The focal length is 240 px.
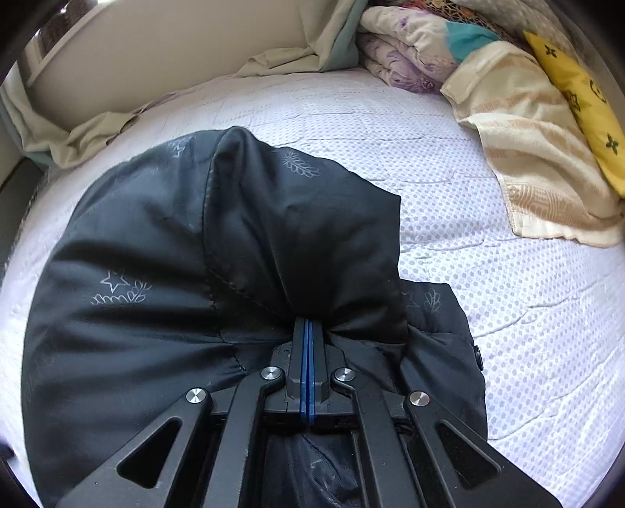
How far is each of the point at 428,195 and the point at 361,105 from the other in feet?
0.68

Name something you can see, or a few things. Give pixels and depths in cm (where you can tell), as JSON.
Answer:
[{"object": "rumpled sheet", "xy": [98, 133]}, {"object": "jacket", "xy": [156, 254], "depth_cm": 9.3}, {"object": "beige towel", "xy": [527, 156]}]

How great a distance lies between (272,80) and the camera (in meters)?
0.44

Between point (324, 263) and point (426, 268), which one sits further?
point (426, 268)

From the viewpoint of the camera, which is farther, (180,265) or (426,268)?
(426,268)

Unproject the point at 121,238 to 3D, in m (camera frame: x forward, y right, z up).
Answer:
(0.088, -0.087, 0.014)

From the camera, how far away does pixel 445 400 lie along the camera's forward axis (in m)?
0.08

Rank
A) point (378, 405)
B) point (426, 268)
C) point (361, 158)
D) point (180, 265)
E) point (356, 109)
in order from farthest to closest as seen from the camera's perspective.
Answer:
point (356, 109) > point (361, 158) > point (426, 268) > point (180, 265) > point (378, 405)

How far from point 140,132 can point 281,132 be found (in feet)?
1.49

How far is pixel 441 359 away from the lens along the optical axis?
0.09 m

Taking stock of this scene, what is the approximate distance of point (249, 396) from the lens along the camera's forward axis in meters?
0.06

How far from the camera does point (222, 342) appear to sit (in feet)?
0.33

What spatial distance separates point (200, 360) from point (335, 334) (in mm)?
61

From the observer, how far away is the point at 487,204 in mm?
181

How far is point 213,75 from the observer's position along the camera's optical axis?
54.9 centimetres

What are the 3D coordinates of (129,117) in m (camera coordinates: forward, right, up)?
(0.498, -0.569, 0.475)

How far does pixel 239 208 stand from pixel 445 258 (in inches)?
5.75

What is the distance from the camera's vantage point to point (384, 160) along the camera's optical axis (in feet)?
0.73
